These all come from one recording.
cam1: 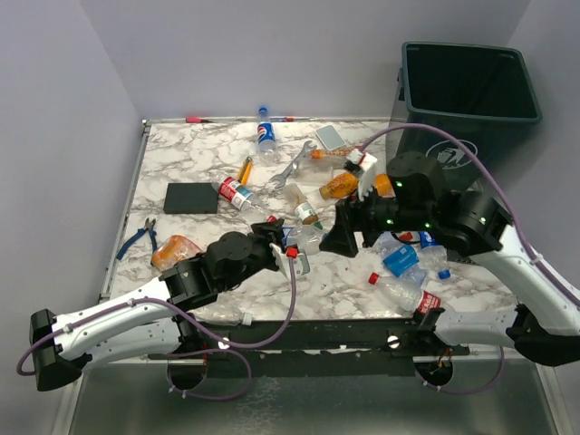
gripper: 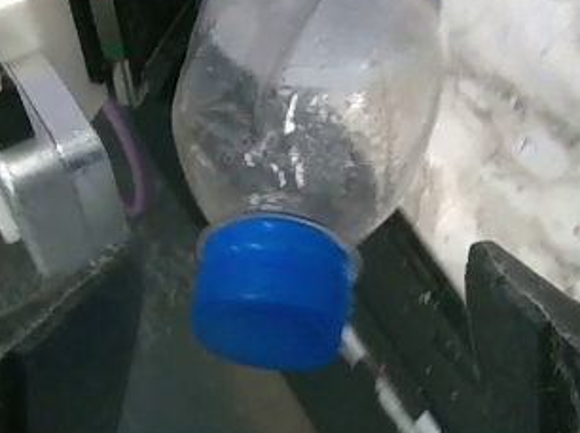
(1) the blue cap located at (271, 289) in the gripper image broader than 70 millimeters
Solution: Nope.
